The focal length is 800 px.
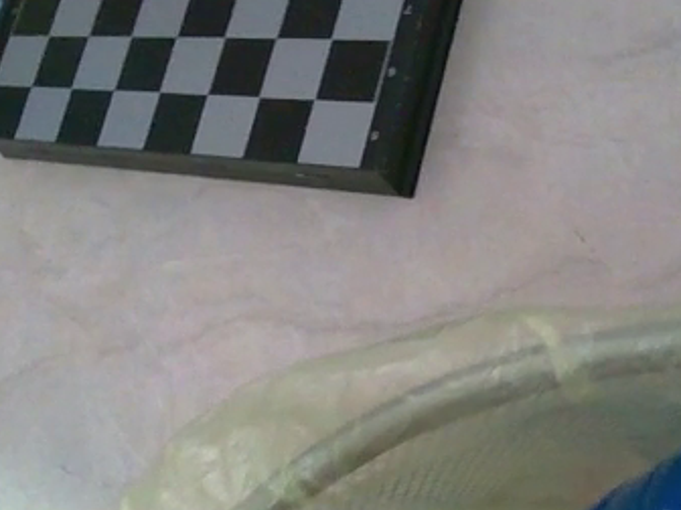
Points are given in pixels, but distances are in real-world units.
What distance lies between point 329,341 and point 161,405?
0.406ft

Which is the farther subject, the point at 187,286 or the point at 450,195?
the point at 187,286

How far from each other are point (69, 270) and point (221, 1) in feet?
0.705

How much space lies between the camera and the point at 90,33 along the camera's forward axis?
592 millimetres

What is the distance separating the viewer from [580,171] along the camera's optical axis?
1.430 feet

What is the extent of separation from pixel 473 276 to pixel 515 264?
2.5cm

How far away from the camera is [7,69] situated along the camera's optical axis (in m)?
0.621

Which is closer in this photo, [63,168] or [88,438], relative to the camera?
[88,438]

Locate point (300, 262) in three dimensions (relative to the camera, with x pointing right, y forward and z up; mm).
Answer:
(-23, 502, -5)

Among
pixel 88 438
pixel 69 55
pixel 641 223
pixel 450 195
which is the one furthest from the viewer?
pixel 69 55

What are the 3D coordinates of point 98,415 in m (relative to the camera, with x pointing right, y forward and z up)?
(-0.158, 0.539, -0.107)

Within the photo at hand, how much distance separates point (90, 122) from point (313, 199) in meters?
0.167

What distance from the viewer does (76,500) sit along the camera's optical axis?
525 mm

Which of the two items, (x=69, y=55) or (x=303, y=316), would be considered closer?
(x=303, y=316)

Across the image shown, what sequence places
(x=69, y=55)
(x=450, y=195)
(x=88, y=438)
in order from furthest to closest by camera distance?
(x=69, y=55) > (x=88, y=438) > (x=450, y=195)

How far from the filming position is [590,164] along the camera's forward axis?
434mm

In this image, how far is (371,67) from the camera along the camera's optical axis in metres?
0.471

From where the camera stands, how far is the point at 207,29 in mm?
541

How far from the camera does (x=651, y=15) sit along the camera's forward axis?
44.5 centimetres

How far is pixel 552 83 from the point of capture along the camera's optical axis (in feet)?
1.512

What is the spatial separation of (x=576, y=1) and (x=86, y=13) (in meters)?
0.342

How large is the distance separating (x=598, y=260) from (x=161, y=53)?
0.318 meters

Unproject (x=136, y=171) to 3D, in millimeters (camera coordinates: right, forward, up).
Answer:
(-141, 588, 58)
